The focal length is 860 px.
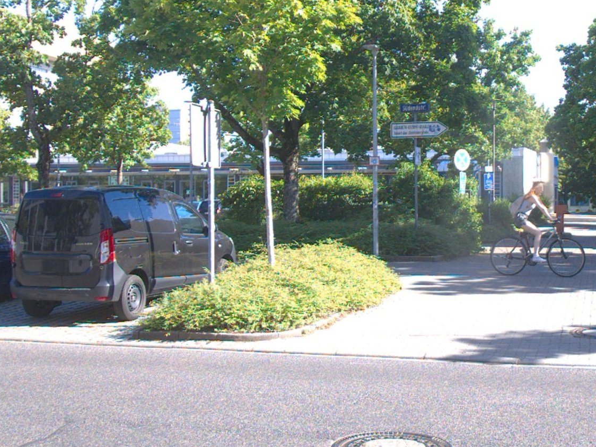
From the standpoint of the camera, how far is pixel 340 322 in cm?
1143

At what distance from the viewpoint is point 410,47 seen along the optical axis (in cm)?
2132

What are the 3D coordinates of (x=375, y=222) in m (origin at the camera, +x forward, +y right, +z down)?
(18.93, 1.72, -0.03)

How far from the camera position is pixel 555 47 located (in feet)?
167

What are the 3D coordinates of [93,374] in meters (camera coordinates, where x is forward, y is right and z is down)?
(8.41, -1.94, 1.37)

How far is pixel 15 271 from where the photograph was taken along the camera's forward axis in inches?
472

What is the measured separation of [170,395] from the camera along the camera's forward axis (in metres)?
7.25

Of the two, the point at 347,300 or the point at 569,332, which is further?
the point at 347,300

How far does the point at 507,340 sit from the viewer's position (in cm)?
996

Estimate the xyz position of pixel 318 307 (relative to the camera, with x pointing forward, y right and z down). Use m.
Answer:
(11.39, 0.28, 1.05)

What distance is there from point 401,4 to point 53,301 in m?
9.41

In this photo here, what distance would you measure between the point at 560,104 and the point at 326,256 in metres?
41.6

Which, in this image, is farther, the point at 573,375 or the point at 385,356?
the point at 385,356

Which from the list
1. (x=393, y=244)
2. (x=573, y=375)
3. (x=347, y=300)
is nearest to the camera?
(x=573, y=375)

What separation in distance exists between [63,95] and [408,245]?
10.4 meters

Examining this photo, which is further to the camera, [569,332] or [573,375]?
[569,332]

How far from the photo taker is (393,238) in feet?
63.8

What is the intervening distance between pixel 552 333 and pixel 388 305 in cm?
296

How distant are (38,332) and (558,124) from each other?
1657 inches

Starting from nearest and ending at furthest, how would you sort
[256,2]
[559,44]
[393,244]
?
[256,2] → [393,244] → [559,44]

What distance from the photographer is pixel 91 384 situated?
7935 millimetres

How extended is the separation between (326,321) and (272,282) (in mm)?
893

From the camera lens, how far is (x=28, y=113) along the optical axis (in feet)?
82.9
